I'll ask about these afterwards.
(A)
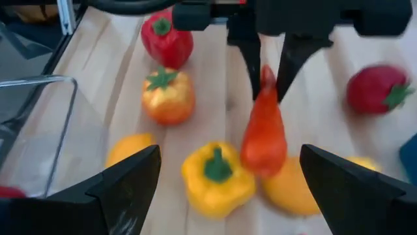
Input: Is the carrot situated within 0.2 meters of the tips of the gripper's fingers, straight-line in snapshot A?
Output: yes
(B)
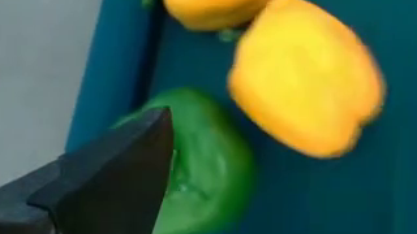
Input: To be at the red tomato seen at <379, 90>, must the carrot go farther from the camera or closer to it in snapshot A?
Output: farther
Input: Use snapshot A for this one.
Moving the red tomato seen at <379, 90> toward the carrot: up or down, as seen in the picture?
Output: down
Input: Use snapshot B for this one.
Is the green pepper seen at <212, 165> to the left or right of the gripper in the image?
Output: left
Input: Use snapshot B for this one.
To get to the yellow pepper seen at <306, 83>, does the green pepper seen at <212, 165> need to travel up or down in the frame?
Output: up
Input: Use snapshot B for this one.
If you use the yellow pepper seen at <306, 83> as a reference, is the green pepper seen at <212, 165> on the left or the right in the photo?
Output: left
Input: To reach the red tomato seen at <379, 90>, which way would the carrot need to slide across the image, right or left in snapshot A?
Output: right
